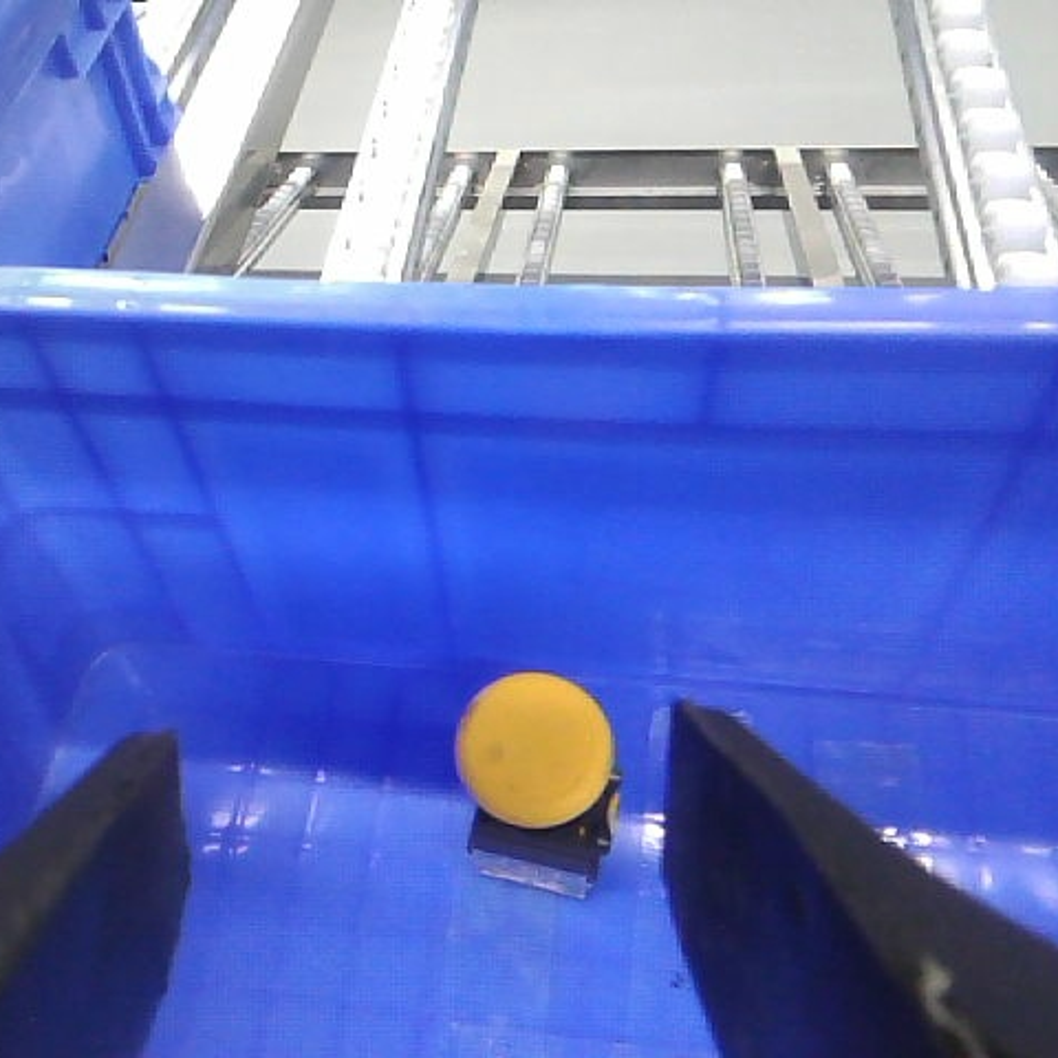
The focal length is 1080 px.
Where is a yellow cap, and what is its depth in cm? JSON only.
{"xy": [532, 737], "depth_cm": 26.7}
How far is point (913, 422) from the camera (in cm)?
24.3
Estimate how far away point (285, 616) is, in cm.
35.3
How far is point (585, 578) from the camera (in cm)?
31.0
